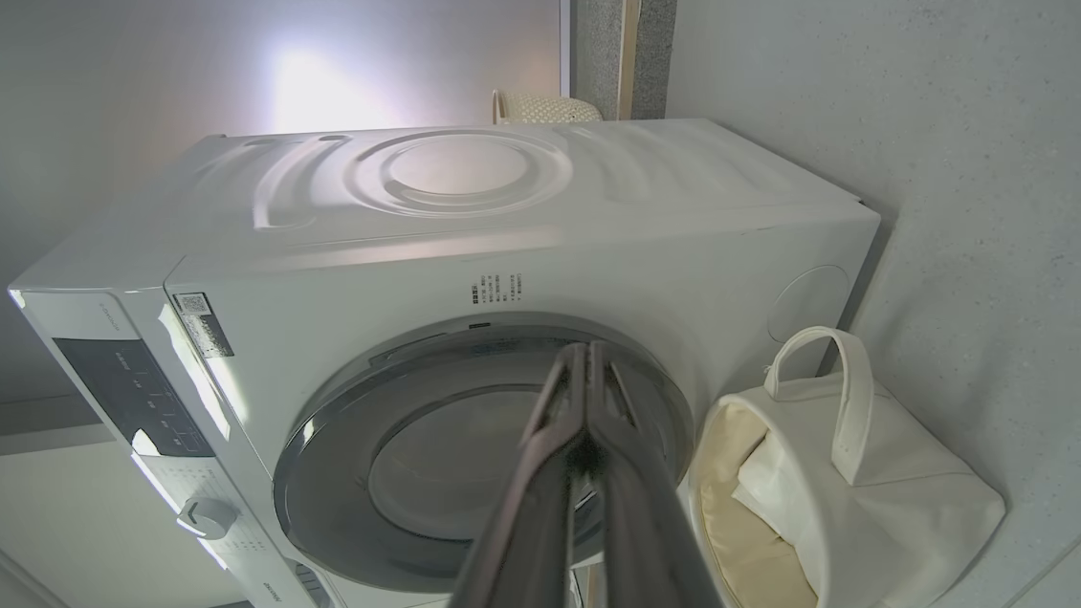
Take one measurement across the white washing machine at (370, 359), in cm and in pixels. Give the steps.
Physical size ≈ 81.0 cm
Edge pixels: (169, 503), (705, 121)
Size in the image = √((705 − 169)² + (503 − 121)²) = 658 px
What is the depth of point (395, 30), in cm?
98.1
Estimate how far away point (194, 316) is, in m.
0.343
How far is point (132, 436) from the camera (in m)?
0.391
